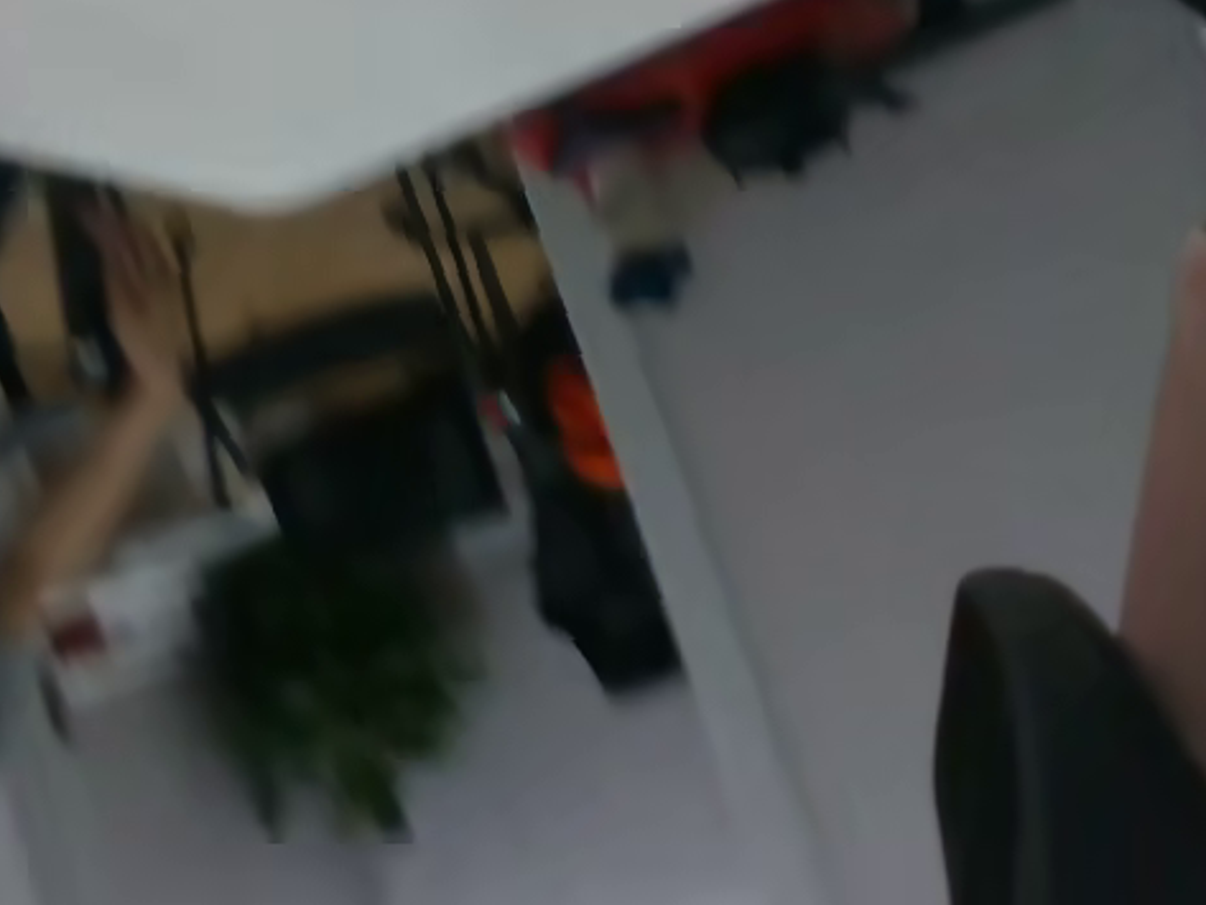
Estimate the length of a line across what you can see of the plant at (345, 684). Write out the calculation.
True size ≈ 62.6 cm
Edges: (224, 718), (462, 653)
Apparent size = √((462 - 224)² + (718 - 653)²) = 247 px
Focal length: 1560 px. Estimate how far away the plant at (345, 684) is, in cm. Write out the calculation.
Depth = focal length × true size / apparent size = 1560 × 62.6 / 247 = 395.4 cm
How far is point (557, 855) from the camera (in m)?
3.79
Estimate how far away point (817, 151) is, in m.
1.45
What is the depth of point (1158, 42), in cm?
135.2
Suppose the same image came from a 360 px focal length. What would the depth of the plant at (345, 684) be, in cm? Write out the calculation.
Depth = focal length × true size / apparent size = 360 × 62.6 / 247 = 91.2 cm
